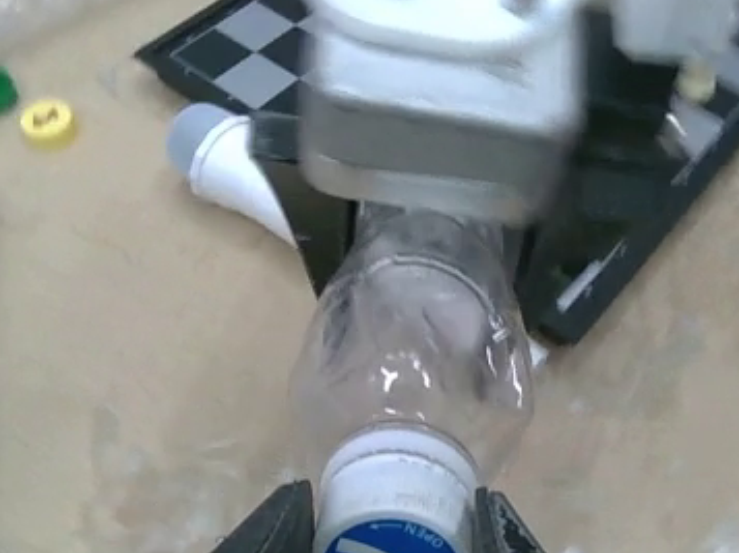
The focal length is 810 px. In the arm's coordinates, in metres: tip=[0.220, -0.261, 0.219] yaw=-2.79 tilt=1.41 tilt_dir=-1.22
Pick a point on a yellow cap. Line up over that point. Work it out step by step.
Yellow cap: pixel (46, 121)
Where the gripper would land: (390, 504)
Error right in the image ~ -0.209 m
Error up in the image ~ 0.313 m
Image right, in the arm's axes = (cos(yaw), sin(yaw)) = (cos(-2.79), sin(-2.79)) = (-0.939, -0.344)
Image up, in the arm's axes = (-sin(yaw), cos(yaw)) = (0.344, -0.939)
Move = error right * image right + error up * image up = -0.209 * (-0.939, -0.344) + 0.313 * (0.344, -0.939) = (0.304, -0.222) m
New position = tip + move = (0.220, -0.261) + (0.304, -0.222) = (0.524, -0.483) m
Distance to move = sqrt(0.304**2 + (-0.222)**2) = 0.376 m
Lined up already (within 0.02 m)? 0.376 >= 0.02, so no
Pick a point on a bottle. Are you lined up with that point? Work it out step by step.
Bottle: pixel (410, 386)
Where the gripper would land: (390, 504)
Error right in the image ~ 0.003 m
Error up in the image ~ 0.029 m
Image right, in the arm's axes = (cos(yaw), sin(yaw)) = (cos(-2.79), sin(-2.79)) = (-0.939, -0.344)
Image up, in the arm's axes = (-sin(yaw), cos(yaw)) = (0.344, -0.939)
Move = error right * image right + error up * image up = 0.003 * (-0.939, -0.344) + 0.029 * (0.344, -0.939) = (0.007, -0.028) m
New position = tip + move = (0.220, -0.261) + (0.007, -0.028) = (0.227, -0.289) m
Distance to move = sqrt(0.007**2 + (-0.028)**2) = 0.029 m
Lined up (within 0.02 m)? 0.029 >= 0.02, so no
